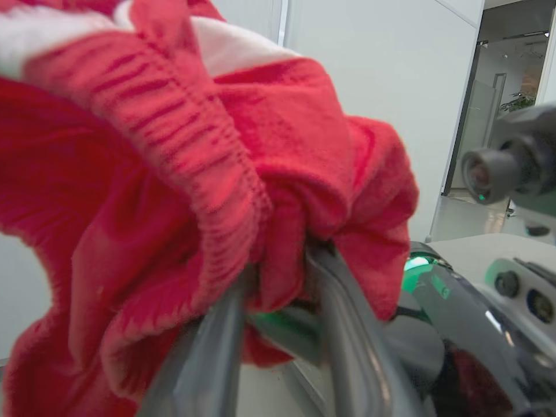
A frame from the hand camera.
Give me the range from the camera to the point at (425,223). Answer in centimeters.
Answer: Looks like 135 centimeters.
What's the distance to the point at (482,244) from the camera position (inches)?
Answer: 36 inches, roughly.
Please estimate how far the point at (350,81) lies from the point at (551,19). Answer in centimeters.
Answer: Just about 391 centimeters.
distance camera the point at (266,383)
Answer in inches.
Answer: Depth: 30 inches.
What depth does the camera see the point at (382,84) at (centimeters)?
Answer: It's about 102 centimeters away.
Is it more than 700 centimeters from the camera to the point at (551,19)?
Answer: no
